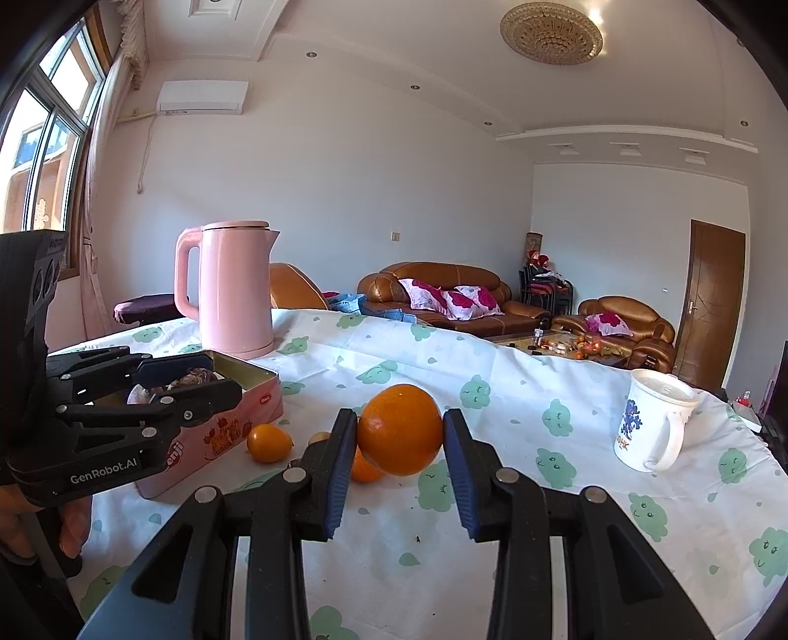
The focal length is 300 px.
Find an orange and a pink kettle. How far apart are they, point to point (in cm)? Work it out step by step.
Orange: pixel (400, 425), depth ~ 11.0 cm
Pink kettle: pixel (234, 312), depth ~ 43.7 cm
Offset across the image ~ 27.6 cm
Depth offset = 43.7 - 11.0 = 32.7 cm
Distance = sqrt(offset across the image**2 + depth offset**2) = sqrt(27.6**2 + 32.7**2) = 42.8 cm
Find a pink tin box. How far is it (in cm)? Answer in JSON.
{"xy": [198, 445], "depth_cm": 20.7}
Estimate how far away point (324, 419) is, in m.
0.321
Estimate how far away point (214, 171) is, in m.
1.850
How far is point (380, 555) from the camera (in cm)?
16.2
